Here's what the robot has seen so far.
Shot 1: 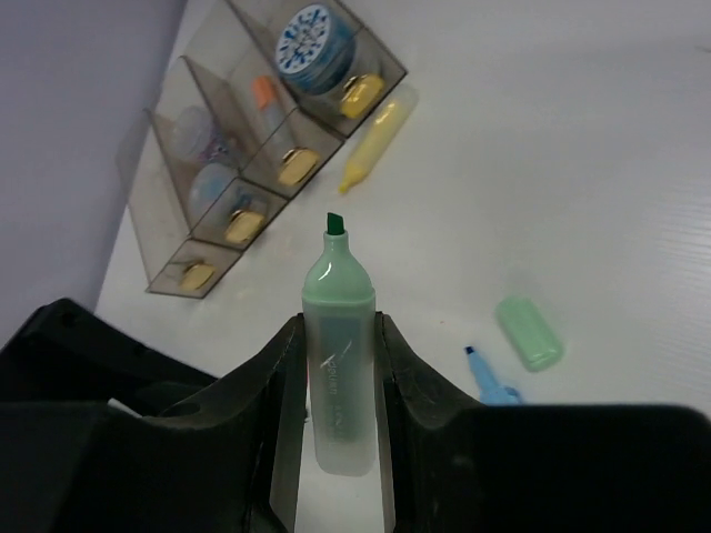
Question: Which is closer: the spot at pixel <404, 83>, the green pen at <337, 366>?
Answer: the green pen at <337, 366>

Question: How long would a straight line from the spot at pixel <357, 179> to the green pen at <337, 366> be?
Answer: roughly 257 mm

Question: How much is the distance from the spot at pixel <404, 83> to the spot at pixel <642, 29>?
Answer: roughly 171 mm

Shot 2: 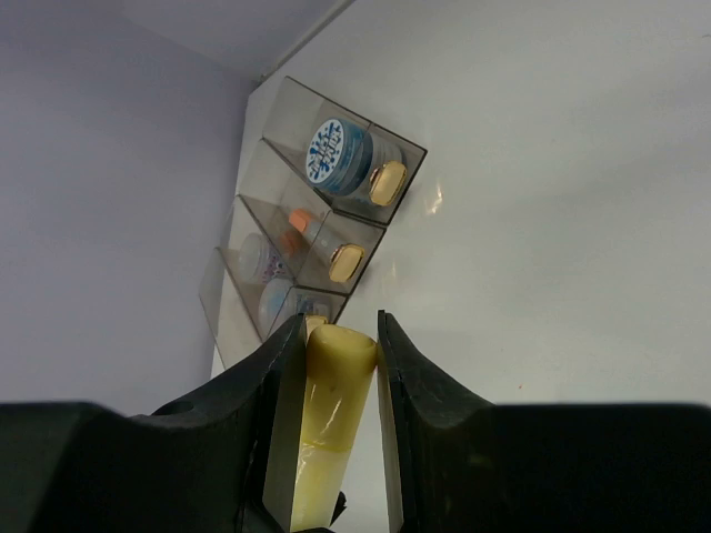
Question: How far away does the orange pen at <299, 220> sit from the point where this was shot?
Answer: roughly 513 mm

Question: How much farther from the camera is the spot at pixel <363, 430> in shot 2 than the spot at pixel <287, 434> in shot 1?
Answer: 292 mm

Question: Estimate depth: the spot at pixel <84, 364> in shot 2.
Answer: roughly 600 mm

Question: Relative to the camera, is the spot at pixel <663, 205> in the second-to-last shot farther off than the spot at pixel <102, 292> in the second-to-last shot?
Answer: nope

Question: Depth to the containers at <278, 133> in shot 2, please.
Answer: roughly 527 mm

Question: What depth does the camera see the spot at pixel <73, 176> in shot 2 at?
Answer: roughly 612 mm

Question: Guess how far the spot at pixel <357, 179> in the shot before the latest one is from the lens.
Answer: roughly 376 mm

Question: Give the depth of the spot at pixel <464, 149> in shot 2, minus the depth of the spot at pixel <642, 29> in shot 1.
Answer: 84 mm

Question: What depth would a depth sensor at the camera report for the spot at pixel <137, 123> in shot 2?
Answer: roughly 670 mm

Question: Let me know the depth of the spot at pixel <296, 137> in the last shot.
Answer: roughly 532 mm

